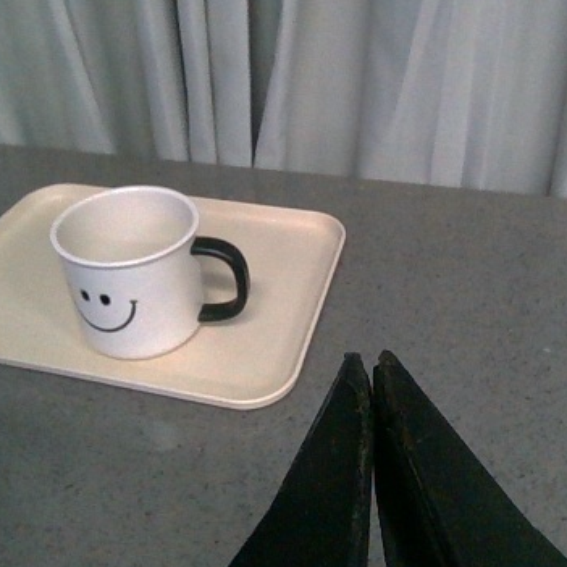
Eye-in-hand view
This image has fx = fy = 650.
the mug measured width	9.9 cm
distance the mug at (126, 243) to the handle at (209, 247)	8.6 cm
